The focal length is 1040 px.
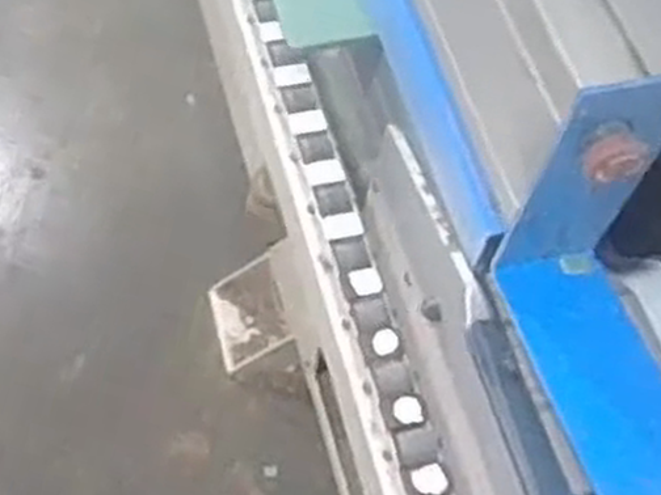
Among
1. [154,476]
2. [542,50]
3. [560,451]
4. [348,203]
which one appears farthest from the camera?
[154,476]

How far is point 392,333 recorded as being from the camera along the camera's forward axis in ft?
2.556

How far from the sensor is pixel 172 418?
168.8cm

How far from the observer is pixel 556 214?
0.733 metres

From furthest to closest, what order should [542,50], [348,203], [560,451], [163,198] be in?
1. [163,198]
2. [348,203]
3. [560,451]
4. [542,50]

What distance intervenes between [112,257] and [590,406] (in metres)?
1.200

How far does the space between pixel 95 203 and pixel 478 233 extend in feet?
3.925

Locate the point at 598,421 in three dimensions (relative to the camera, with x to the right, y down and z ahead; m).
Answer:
(0.175, 0.112, 0.721)

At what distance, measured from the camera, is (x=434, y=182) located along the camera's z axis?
2.722 ft

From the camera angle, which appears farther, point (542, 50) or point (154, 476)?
point (154, 476)

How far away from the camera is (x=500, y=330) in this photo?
2.613 feet

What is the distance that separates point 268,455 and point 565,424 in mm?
989

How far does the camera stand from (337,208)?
2.687 ft

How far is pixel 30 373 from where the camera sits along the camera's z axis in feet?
5.575

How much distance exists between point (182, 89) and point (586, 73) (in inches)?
56.57

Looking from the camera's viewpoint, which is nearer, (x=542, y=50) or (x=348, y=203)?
(x=542, y=50)

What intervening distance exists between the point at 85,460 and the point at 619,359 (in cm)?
110.7

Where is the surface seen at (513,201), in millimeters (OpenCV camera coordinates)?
(121, -32, 707)

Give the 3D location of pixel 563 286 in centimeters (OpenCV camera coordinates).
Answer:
(16.4, 2.6, 76.5)

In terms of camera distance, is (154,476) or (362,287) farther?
(154,476)

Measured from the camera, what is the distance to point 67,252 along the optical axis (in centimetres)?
178.5

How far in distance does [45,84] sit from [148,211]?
0.361m

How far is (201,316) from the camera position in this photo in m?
1.753
